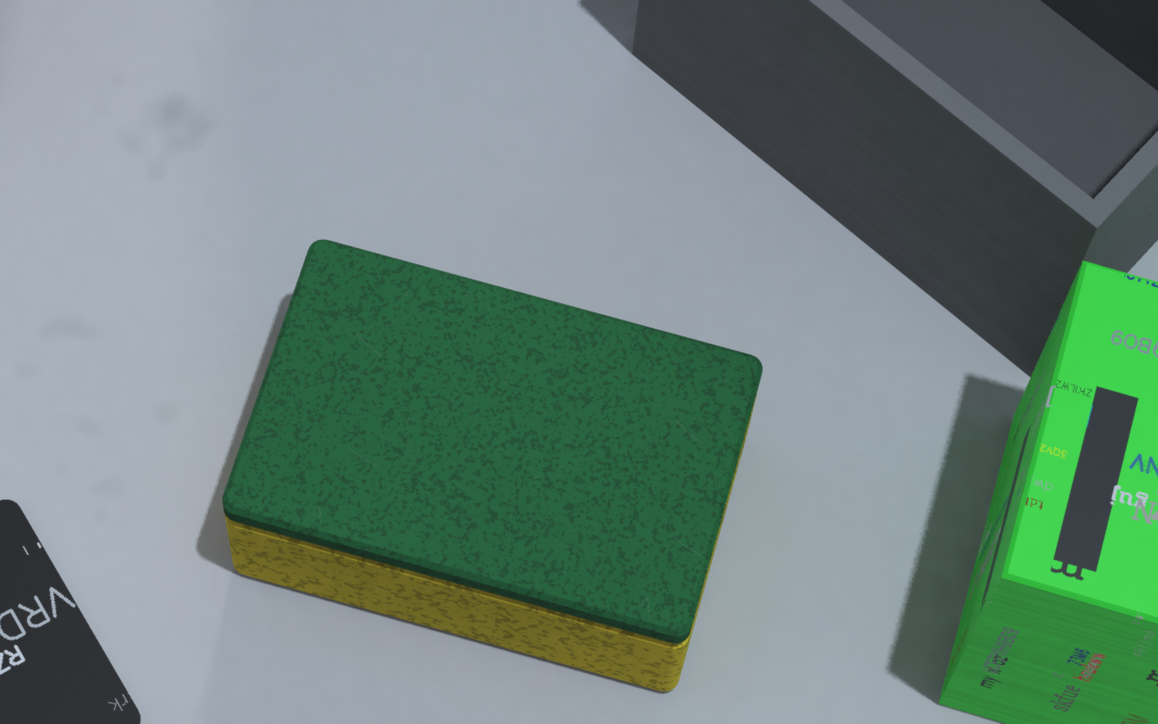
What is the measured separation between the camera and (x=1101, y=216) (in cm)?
56.7

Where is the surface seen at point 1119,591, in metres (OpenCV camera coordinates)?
(0.091, 0.039, 0.533)

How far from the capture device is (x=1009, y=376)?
2.062 ft

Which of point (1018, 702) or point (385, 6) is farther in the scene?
point (385, 6)

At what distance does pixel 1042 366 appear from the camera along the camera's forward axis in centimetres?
58.2

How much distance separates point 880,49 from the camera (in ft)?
1.897

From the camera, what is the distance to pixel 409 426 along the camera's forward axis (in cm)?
58.0

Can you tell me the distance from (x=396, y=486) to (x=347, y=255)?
1.87 inches

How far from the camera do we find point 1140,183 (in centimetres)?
57.1

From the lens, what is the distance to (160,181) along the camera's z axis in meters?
0.638

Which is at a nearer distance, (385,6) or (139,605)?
(139,605)

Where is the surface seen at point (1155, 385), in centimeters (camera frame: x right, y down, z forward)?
(10.0, 0.4, 54.8)

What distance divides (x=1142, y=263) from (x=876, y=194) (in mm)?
61

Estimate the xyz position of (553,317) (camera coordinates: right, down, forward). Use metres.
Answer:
(-0.005, -0.008, 0.590)

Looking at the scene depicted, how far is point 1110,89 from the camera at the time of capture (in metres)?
0.652

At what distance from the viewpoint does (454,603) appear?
584mm

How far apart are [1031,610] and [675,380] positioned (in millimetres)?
84

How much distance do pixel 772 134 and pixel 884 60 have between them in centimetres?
5.9

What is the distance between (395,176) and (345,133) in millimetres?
14

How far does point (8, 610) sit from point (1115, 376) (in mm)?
213
